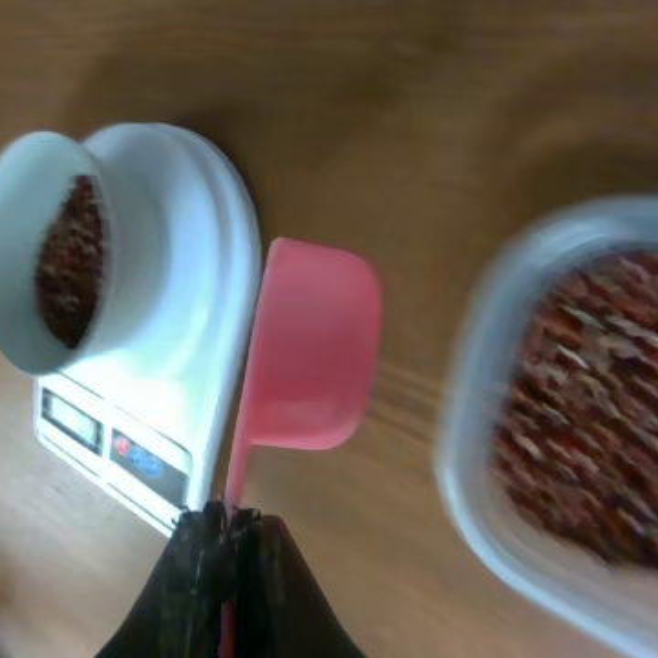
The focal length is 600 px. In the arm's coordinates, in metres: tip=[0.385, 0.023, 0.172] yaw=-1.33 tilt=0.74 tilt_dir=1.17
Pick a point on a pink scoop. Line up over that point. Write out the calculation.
Pink scoop: pixel (307, 366)
Going straight down, the gripper lands at: (450, 439)
Error right in the picture ≈ 0.001 m
Error up in the picture ≈ 0.028 m
Picture right, in the arm's axes = (cos(yaw), sin(yaw)) = (cos(-1.33), sin(-1.33)) = (0.238, -0.971)
Picture up, in the arm's axes = (-sin(yaw), cos(yaw)) = (0.971, 0.238)
Move = error right × picture right + error up × picture up = 0.001 × (0.238, -0.971) + 0.028 × (0.971, 0.238) = (0.027, 0.006) m
New position = tip + move = (0.385, 0.023) + (0.027, 0.006) = (0.412, 0.029) m
Length of the move = √(0.027² + 0.006²) = 0.028 m
Lined up to begin with (within 0.02 m)? 0.028 ≥ 0.02, so no
